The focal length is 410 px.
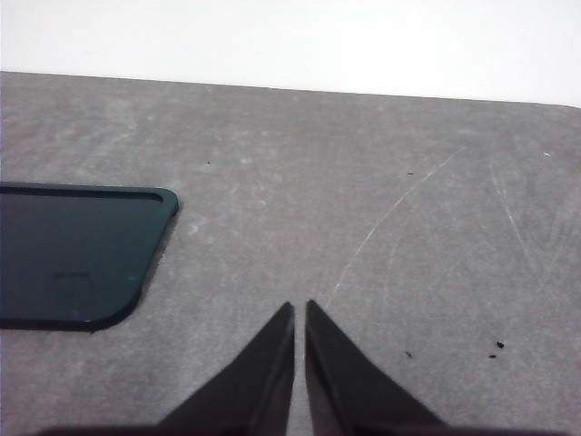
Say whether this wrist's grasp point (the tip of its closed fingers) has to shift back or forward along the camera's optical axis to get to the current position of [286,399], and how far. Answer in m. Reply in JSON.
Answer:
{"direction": "back", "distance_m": 0.020}

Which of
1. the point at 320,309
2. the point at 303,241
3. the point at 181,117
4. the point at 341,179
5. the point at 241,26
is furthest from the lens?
the point at 241,26

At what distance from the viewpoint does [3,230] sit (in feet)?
1.057

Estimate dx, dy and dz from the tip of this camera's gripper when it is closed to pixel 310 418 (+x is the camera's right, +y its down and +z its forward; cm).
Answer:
(0.5, 7.5, 9.0)

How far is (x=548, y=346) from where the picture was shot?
264 mm

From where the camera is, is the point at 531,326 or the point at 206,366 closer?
the point at 206,366

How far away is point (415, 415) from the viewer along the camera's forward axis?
69 mm

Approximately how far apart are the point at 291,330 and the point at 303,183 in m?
0.327

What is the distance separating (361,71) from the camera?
0.670 metres

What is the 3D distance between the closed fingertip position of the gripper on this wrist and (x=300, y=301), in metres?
0.163

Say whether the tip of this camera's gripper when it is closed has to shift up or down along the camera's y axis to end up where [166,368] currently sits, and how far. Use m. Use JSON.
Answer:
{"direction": "down", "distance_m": 0.056}

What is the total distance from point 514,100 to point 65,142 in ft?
2.233

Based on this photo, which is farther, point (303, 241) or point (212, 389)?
point (303, 241)

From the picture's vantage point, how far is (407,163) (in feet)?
1.573

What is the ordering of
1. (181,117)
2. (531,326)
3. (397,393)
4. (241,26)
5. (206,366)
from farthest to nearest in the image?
(241,26), (181,117), (531,326), (206,366), (397,393)

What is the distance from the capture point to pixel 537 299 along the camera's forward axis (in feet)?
0.987

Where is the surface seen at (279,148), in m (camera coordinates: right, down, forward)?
(-0.022, -0.082, 0.491)

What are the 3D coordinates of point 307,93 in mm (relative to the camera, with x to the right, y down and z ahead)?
(16, -205, 677)

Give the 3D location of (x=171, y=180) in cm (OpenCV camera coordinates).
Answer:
(-12.7, -3.7, 41.2)

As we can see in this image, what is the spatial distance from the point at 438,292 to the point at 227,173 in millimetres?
243

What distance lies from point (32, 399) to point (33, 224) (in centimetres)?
16.5

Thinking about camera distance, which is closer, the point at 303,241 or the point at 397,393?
the point at 397,393

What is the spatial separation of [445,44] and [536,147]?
8.76 inches

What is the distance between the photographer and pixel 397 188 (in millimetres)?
427

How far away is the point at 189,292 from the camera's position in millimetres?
284

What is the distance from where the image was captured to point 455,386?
235mm

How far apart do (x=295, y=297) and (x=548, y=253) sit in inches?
8.84
